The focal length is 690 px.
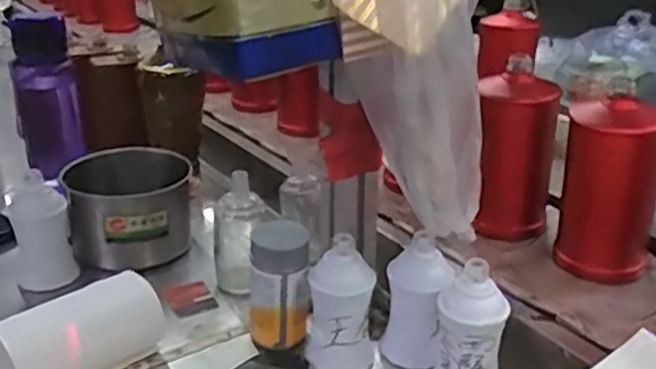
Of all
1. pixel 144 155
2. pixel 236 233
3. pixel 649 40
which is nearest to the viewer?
pixel 236 233

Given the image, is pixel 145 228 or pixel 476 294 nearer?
pixel 476 294

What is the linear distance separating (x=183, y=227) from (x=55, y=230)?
0.427ft

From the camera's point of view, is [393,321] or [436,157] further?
[393,321]

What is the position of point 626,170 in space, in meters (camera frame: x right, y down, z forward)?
(0.272, -0.013, 0.624)

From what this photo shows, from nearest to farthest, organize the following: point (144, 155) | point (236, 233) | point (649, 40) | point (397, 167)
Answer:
point (397, 167) < point (236, 233) < point (144, 155) < point (649, 40)

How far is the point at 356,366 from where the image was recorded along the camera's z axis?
593 mm

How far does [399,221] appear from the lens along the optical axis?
78.1cm

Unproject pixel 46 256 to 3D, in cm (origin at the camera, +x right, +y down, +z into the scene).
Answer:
(-28.8, 7.3, 70.0)

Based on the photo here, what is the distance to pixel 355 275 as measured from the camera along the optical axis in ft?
1.873

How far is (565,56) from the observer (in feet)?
4.352

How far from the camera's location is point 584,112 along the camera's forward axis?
64.2 cm

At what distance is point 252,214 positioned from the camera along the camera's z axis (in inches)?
26.90

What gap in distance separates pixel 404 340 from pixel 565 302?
0.162m

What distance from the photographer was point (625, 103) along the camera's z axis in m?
0.630

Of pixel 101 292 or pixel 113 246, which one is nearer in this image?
pixel 101 292

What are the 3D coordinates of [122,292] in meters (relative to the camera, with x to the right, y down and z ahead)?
(-0.176, 0.092, 0.589)

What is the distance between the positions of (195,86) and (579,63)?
0.797 m

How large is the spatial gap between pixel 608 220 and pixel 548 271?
79 millimetres

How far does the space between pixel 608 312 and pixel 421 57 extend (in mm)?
316

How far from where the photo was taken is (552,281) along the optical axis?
67.3cm

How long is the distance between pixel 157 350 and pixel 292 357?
12.0 cm

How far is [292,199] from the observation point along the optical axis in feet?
2.431
